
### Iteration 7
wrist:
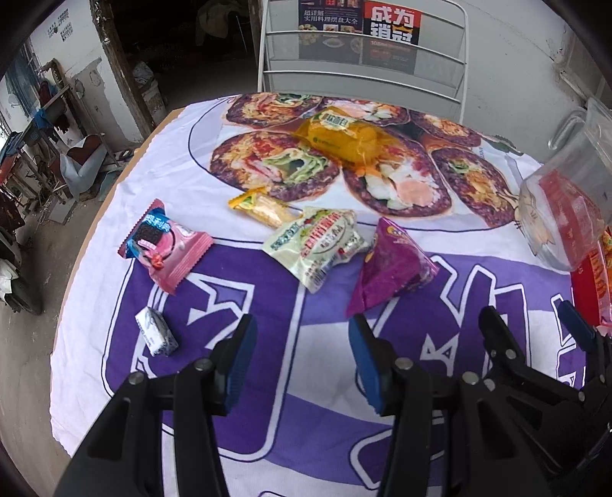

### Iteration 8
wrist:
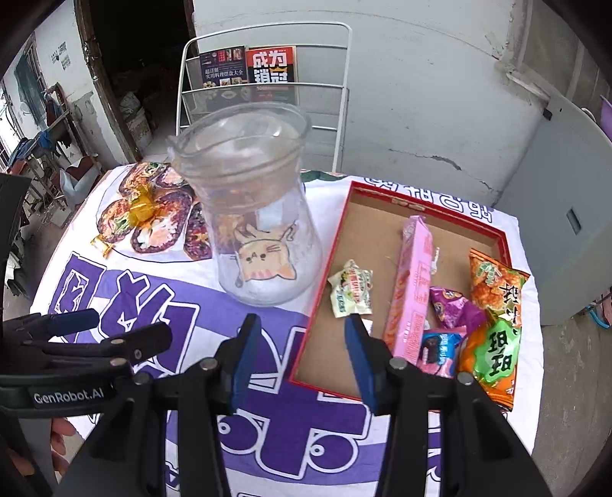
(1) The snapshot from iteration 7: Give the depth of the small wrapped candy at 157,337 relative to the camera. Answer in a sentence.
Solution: The range from the camera to the small wrapped candy at 157,337 is 0.136 m.
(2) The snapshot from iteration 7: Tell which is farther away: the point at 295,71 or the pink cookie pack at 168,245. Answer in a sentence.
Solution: Between the point at 295,71 and the pink cookie pack at 168,245, the one lying at greater depth is the point at 295,71.
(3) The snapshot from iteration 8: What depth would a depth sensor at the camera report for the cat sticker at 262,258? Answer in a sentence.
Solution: The range from the camera to the cat sticker at 262,258 is 0.203 m.
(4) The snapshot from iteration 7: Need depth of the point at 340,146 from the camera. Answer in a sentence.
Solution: Looking through the camera, the point at 340,146 is about 0.214 m away.
